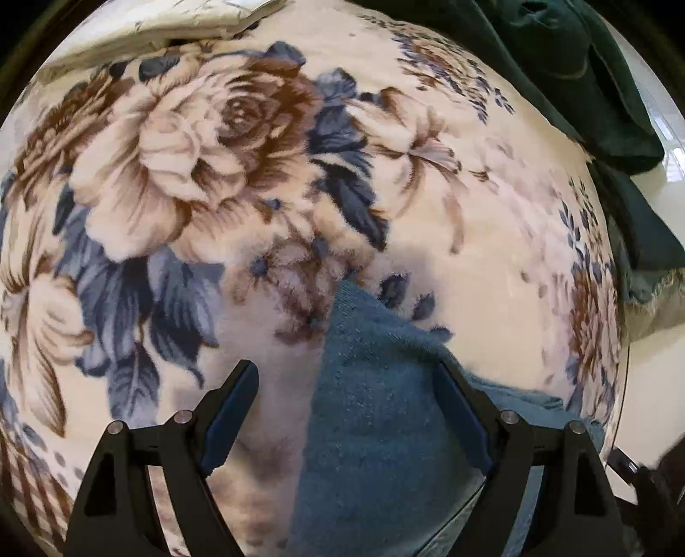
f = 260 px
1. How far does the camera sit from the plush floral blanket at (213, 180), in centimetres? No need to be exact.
13 cm
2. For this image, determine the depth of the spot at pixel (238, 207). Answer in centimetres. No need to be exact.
13 cm
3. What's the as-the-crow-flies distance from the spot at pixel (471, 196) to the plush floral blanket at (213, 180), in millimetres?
186 mm
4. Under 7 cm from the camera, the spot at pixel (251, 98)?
no
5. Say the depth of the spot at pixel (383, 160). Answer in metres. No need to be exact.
0.17 m
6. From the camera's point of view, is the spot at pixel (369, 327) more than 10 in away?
no
